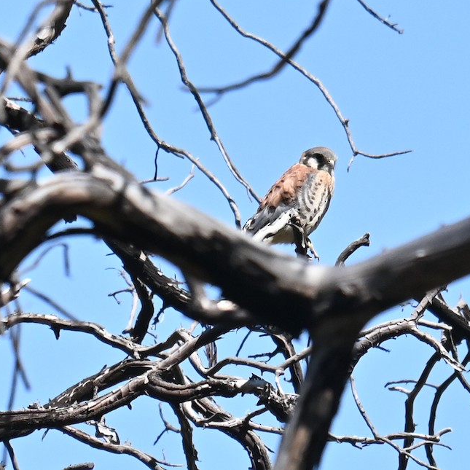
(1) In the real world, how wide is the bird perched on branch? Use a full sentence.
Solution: From the image, the width of the bird perched on branch is estimated at 0.11 m.
